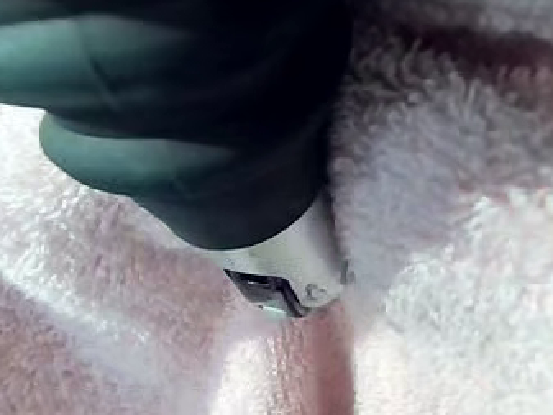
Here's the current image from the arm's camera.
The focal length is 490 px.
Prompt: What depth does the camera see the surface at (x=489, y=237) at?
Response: 0.076 m

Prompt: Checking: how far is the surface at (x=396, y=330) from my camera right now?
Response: 0.091 m

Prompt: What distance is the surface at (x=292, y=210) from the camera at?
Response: 0.071 m

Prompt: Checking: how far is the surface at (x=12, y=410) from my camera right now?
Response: 0.107 m

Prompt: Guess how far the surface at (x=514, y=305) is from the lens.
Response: 0.078 m

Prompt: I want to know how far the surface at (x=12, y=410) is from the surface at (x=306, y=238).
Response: 0.072 m

